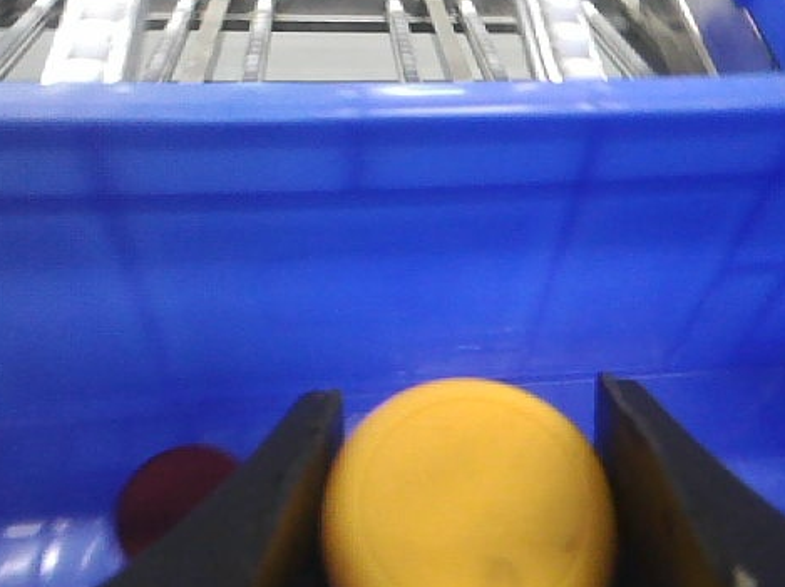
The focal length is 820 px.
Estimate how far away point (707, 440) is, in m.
0.351
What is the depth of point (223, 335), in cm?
30.0
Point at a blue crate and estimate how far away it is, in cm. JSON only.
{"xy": [159, 260], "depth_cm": 26.4}
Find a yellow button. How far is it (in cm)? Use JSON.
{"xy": [467, 525], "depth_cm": 9.3}
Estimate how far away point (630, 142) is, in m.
0.253
